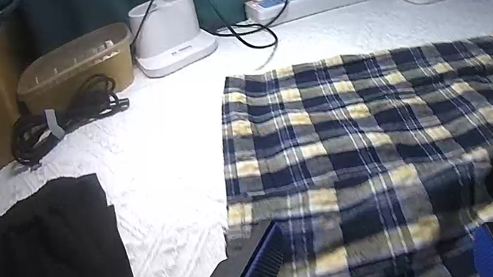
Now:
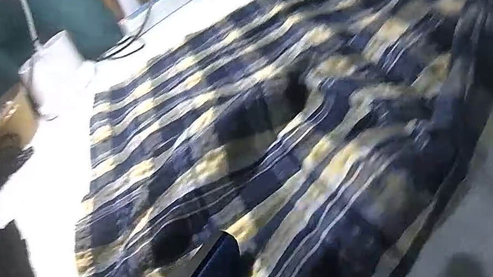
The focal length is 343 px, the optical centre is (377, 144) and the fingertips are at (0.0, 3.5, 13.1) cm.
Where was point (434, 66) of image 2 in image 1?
out of view
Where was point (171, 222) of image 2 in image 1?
out of view
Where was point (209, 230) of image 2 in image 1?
out of view
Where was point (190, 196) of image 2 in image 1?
[403, 257]
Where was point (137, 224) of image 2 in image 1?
[323, 259]
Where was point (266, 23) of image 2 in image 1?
[433, 77]
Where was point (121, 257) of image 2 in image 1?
out of view
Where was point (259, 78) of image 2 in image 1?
[436, 139]
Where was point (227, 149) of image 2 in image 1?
[440, 219]
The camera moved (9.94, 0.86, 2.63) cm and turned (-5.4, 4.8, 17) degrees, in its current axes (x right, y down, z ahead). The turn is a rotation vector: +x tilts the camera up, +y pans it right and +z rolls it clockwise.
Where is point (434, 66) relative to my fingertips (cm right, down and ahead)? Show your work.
In image 1: out of view, so can't triangulate
Estimated depth ~ 15.9 cm
Right of the camera = (x - centre x) * depth / focal length = (434 - 377) * 15.9 / 343 = 2.6 cm
Down from the camera = (y - centre y) * depth / focal length = (66 - 144) * 15.9 / 343 = -3.6 cm
Offset = (right, down, depth) - fingertips = (2.6, -3.6, 15.9) - (0.0, 3.5, 13.1) = (2.6, -7.1, 2.8) cm
Between the fingers? no
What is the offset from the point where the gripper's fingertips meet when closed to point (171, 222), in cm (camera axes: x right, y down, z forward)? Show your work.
In image 1: out of view, so can't triangulate
Estimated depth ~ 13.6 cm
Right of the camera ~ -9.6 cm
Down from the camera ~ 3.7 cm
Offset = (right, down, depth) - fingertips = (-9.6, 3.7, 13.6) - (0.0, 3.5, 13.1) = (-9.6, 0.2, 0.5) cm
Between the fingers? no
